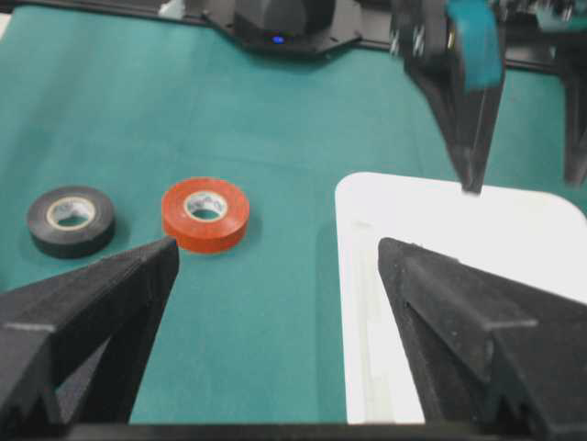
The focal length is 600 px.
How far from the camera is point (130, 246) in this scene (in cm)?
47.7

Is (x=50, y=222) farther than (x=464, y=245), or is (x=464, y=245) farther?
(x=464, y=245)

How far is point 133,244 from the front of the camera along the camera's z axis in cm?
47.9

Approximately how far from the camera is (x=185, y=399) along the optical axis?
0.39 meters

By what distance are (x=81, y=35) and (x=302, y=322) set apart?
456 millimetres

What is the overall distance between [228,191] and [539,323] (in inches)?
17.14

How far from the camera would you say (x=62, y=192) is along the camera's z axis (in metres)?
0.48

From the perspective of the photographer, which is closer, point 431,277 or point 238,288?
point 431,277

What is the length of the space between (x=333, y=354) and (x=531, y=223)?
238 mm

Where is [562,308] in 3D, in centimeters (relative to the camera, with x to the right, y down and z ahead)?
(4.3, 1.3, 9.5)

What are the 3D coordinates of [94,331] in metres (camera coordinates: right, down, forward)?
(-0.034, 0.018, 0.102)

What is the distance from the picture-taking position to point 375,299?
18.52 inches

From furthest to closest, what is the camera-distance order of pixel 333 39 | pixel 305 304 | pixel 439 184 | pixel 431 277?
1. pixel 333 39
2. pixel 439 184
3. pixel 305 304
4. pixel 431 277

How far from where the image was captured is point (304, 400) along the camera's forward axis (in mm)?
402

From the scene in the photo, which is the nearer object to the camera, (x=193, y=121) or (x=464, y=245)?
(x=464, y=245)

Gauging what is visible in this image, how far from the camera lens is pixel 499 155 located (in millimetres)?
639

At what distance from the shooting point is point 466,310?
0.321 ft

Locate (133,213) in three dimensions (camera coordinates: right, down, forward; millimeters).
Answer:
(-134, -13, 503)

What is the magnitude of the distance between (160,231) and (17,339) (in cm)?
41.5

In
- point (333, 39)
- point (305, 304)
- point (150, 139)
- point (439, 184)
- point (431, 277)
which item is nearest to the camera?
point (431, 277)

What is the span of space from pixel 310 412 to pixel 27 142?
1.176ft

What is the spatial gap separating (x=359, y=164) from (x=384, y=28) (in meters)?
0.29

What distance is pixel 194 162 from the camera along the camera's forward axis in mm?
560
